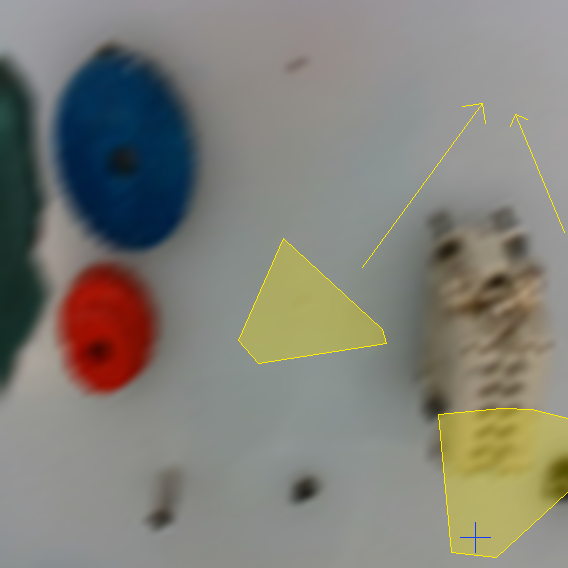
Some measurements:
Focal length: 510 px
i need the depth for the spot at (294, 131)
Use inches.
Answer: About 9.2 inches
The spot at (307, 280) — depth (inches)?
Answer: About 10.1 inches
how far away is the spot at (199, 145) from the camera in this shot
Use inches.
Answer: About 9.2 inches
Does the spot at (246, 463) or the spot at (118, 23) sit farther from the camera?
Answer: The spot at (246, 463)
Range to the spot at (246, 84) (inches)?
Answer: About 9.0 inches
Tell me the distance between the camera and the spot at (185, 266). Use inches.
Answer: About 10.0 inches
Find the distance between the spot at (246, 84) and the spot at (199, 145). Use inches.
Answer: About 1.4 inches
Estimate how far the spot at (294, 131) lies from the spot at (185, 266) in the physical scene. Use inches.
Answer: About 3.4 inches
